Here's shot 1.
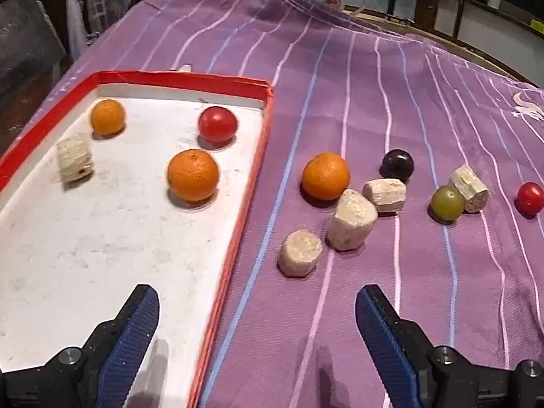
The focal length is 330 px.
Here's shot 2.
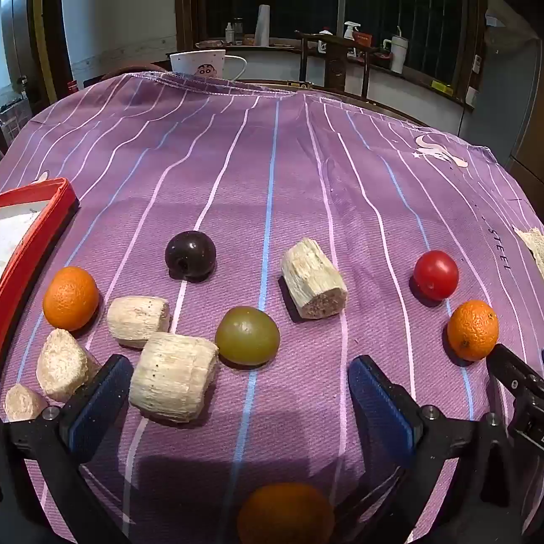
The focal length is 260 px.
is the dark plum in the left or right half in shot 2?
left
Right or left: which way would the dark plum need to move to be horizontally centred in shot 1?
left
